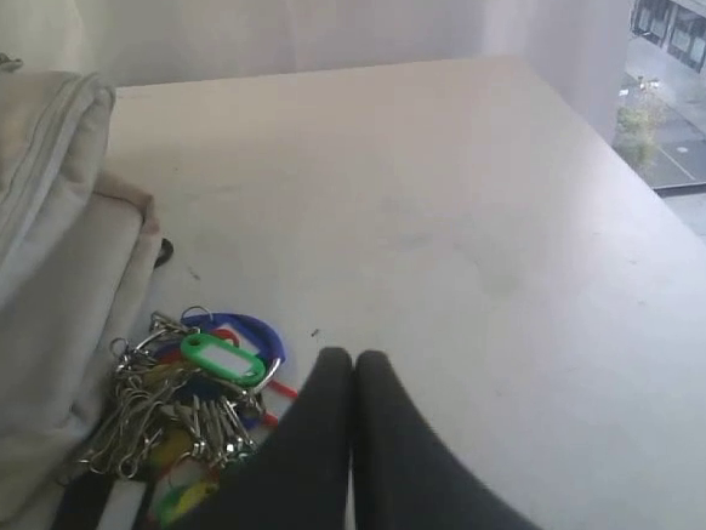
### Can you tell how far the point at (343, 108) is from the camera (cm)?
Approximately 60.2 centimeters

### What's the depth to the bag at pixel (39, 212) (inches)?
Approximately 10.0 inches

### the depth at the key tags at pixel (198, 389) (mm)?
Approximately 302 millimeters

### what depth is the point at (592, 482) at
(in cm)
Approximately 27.4 centimeters

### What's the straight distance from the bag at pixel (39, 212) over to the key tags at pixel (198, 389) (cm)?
Approximately 11.2 centimeters

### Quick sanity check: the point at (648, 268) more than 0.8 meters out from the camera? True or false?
False

